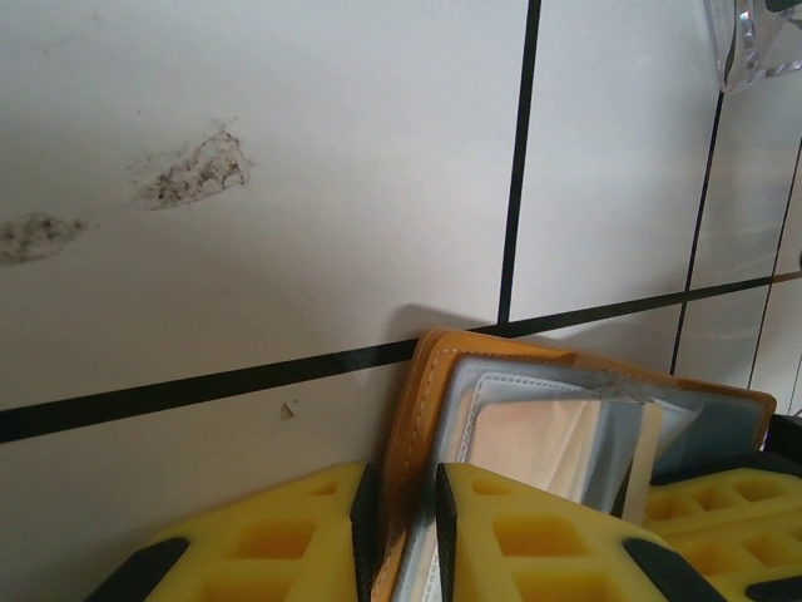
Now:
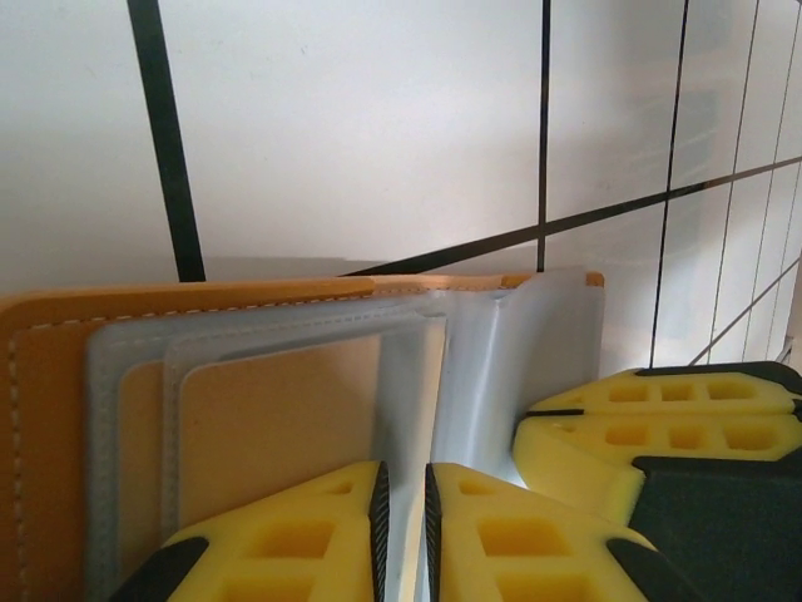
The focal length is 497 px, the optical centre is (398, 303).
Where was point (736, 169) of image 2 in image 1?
out of view
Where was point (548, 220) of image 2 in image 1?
[691, 288]
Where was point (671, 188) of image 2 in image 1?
[774, 273]
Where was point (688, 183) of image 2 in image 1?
[788, 271]
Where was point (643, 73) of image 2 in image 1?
[770, 175]
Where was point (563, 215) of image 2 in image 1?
[702, 285]
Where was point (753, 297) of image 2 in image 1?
out of view
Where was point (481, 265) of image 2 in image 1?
[646, 318]
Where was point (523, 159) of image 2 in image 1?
[684, 237]
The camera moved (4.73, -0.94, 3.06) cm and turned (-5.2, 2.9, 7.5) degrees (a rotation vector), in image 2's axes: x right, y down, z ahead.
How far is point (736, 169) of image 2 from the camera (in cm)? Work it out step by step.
Match in image 1: out of view, so can't triangulate
Depth ≈ 27.3 cm
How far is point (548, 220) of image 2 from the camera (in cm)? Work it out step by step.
Match in image 1: (691, 288)
Lens distortion: small
With the camera's turn undone = (691, 288) rotated by (5.2, -2.9, -7.5) degrees = (654, 208)
Disparity in x = 654 − 548 = 106 px
Pixels from centre = 654 − 398 = 256 px
Depth = (focal length × move right − pixels from centre × move ahead) / disparity = (497 × 4.73 − 256 × 3.06) / 106 = (2350.81 − 783.36) / 106 = 1567.45 / 106 = 14.8 cm
